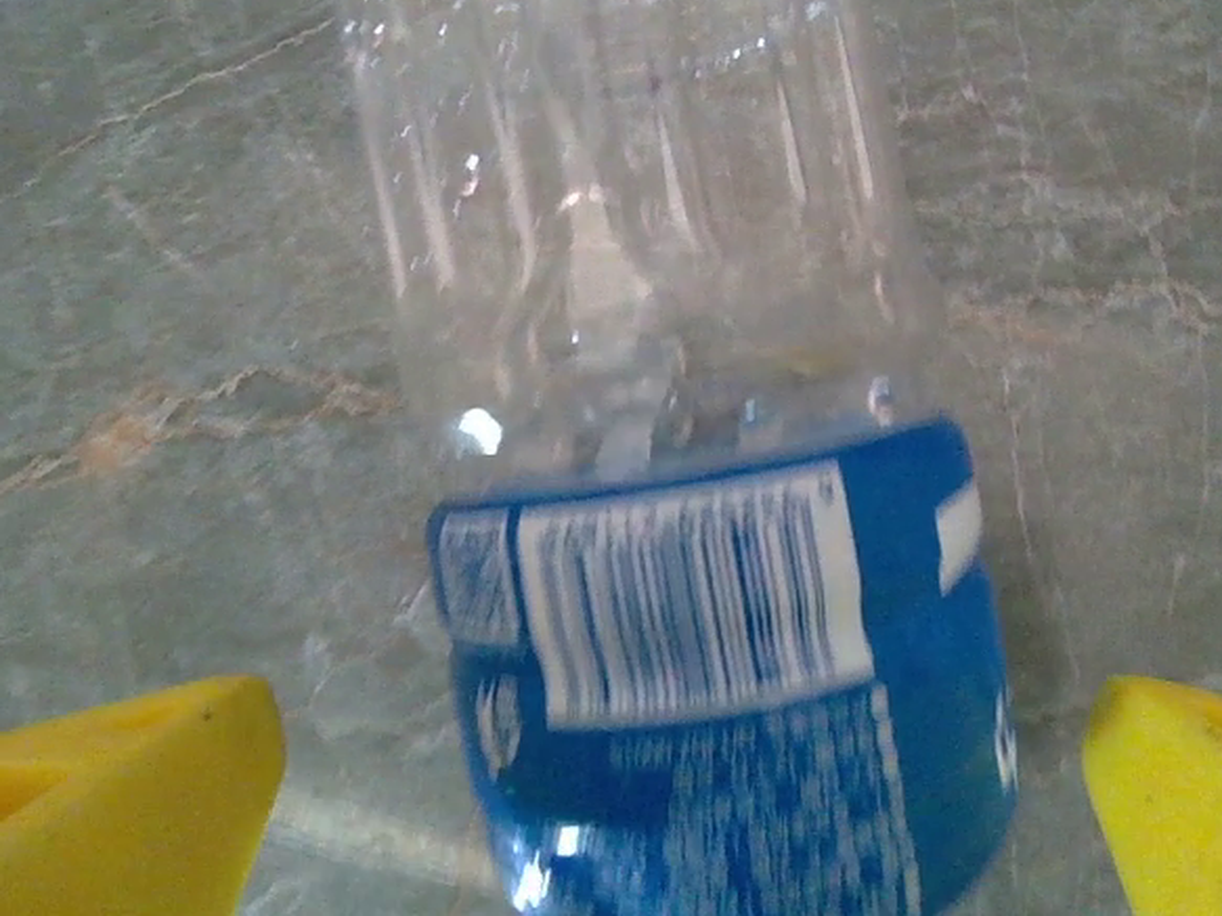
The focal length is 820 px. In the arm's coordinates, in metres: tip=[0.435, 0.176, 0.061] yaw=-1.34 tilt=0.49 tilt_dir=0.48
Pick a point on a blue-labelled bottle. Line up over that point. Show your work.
Blue-labelled bottle: pixel (715, 592)
Where the gripper would land: (682, 714)
Error right in the picture ≈ 0.006 m
Error up in the picture ≈ 0.018 m
Picture right, in the arm's axes = (cos(yaw), sin(yaw)) = (cos(-1.34), sin(-1.34)) = (0.229, -0.973)
Picture up, in the arm's axes = (-sin(yaw), cos(yaw)) = (0.973, 0.229)
Move = error right * picture right + error up * picture up = 0.006 * (0.229, -0.973) + 0.018 * (0.973, 0.229) = (0.019, -0.002) m
Target = tip + move = (0.435, 0.176) + (0.019, -0.002) = (0.454, 0.174) m
Length of the move = sqrt(0.019^2 + (-0.002)^2) = 0.019 m
Lined up already (within 0.02 m)? 0.019 < 0.02, so yes
